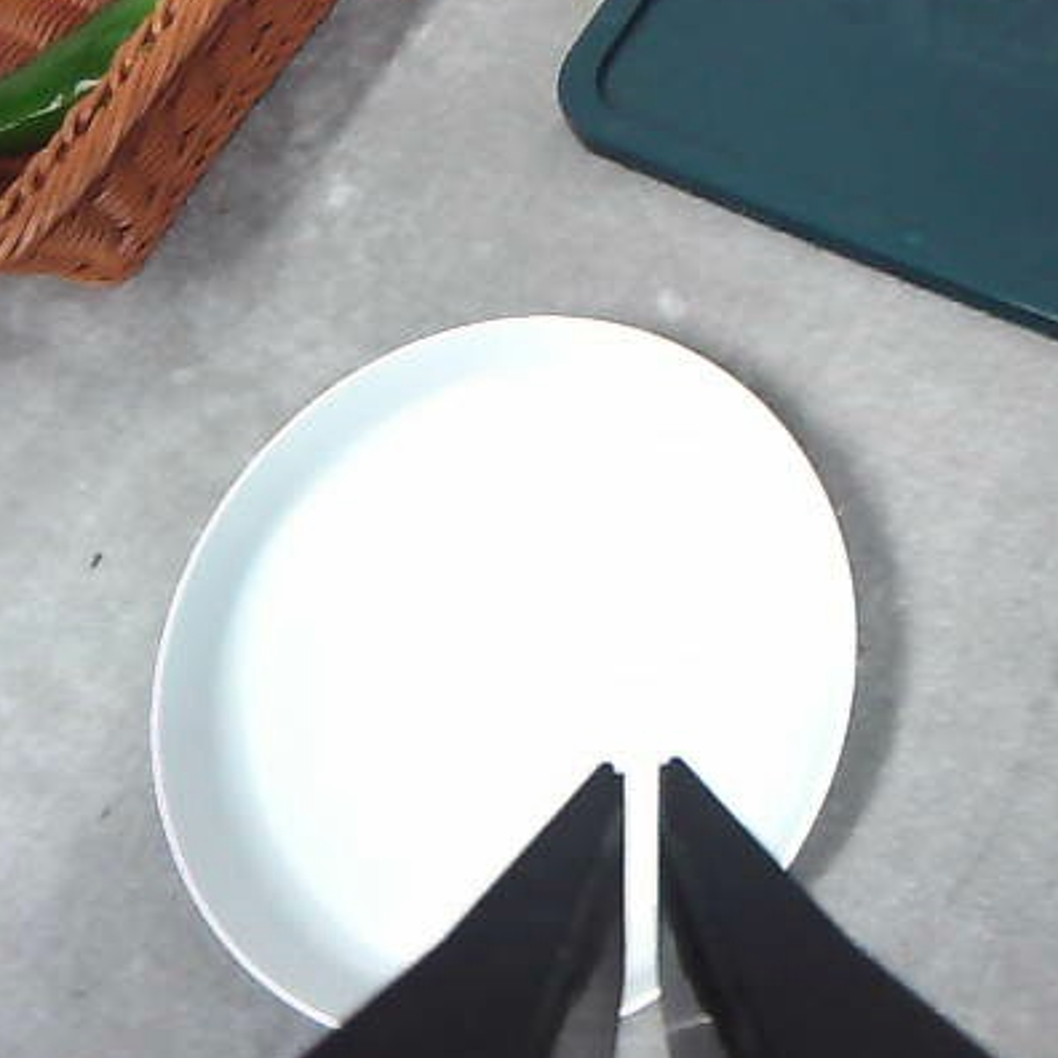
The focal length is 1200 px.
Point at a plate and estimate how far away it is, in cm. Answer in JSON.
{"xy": [535, 554], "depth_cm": 32.2}
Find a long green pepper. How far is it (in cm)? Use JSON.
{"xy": [6, 116], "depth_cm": 39.8}
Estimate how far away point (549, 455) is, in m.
0.330
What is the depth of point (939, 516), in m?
0.300
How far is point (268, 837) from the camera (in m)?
0.312
